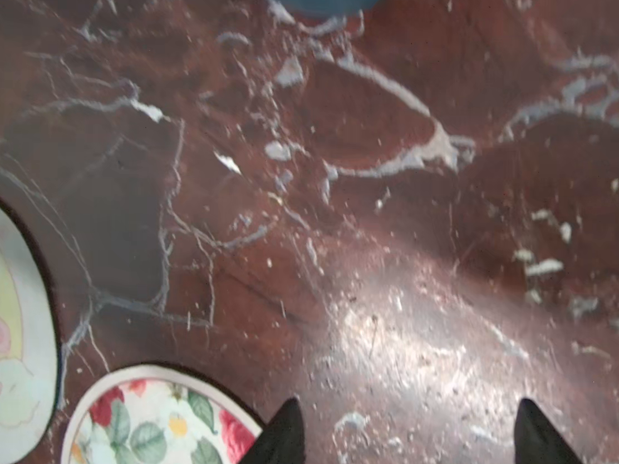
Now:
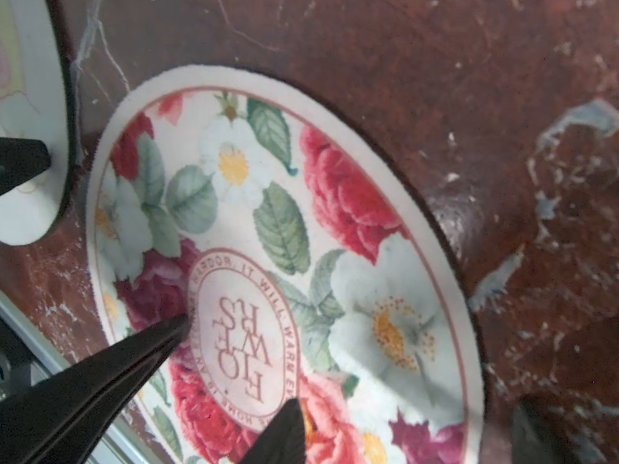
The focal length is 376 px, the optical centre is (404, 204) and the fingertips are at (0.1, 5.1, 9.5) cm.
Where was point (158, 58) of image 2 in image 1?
[131, 354]
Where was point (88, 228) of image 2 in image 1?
[64, 456]
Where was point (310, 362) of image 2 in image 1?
out of view
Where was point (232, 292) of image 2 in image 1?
out of view
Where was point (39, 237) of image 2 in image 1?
[16, 460]
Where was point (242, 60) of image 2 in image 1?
[185, 365]
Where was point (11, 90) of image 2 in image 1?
[9, 356]
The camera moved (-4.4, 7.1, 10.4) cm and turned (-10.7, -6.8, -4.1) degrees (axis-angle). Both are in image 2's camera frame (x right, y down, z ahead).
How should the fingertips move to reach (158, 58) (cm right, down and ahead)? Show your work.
In image 1: (131, 354)
Lens distortion: small, but non-square pixels can throw off triangulation
Depth by eye ≈ 12.6 cm
Right of the camera ≈ -8.2 cm
Down from the camera ≈ -4.6 cm
Offset = (right, down, depth) - fingertips = (-8.2, -4.6, 12.6) - (0.1, 5.1, 9.5) = (-8.3, -9.7, 3.1) cm
Between the fingers? no
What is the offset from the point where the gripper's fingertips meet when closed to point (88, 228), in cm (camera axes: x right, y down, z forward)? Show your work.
In image 1: (64, 456)
Lens distortion: small, but non-square pixels can throw off triangulation
Depth by eye ≈ 16.5 cm
Right of the camera = (x - centre x) × depth / focal length = (88 - 404) × 16.5 / 376 = -13.9 cm
Down from the camera = (y - centre y) × depth / focal length = (228 - 204) × 16.5 / 376 = 1.1 cm
Offset = (right, down, depth) - fingertips = (-13.9, 1.1, 16.5) - (0.1, 5.1, 9.5) = (-14.0, -4.0, 7.0) cm
Between the fingers? no
